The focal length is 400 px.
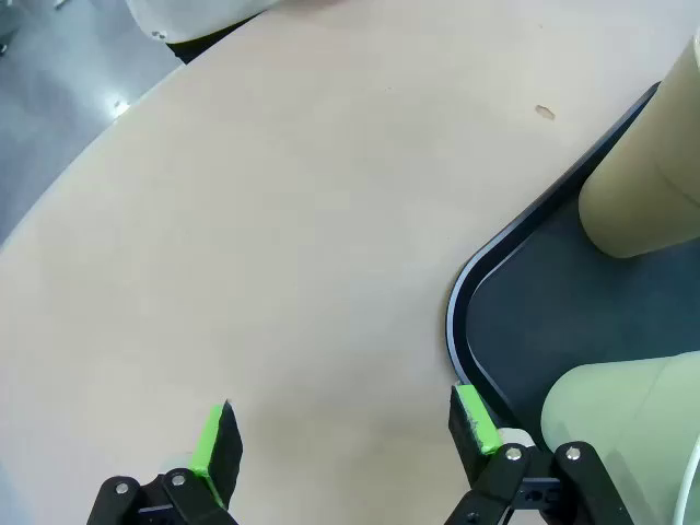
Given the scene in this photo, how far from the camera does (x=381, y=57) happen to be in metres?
0.294

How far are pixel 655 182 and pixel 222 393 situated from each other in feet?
0.916

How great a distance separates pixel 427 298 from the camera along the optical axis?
0.248m

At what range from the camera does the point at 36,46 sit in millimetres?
1763

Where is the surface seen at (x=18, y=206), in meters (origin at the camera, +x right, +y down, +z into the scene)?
(-1.598, -0.313, 1.448)

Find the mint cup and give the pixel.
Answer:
(623, 416)

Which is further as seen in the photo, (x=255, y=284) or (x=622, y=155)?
(x=255, y=284)

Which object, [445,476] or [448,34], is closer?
[445,476]

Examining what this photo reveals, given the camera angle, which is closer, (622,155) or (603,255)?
(622,155)

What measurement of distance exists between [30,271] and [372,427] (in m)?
0.333

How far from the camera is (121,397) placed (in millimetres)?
254

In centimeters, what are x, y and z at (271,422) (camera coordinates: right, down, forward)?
(-4.7, 9.8, 24.0)

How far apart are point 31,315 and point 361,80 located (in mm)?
356

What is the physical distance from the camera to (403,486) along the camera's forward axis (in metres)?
0.222

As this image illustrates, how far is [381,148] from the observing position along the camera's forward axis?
0.899 feet

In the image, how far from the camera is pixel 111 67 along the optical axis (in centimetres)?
155.9

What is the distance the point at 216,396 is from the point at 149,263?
0.369 ft

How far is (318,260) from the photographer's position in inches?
10.26
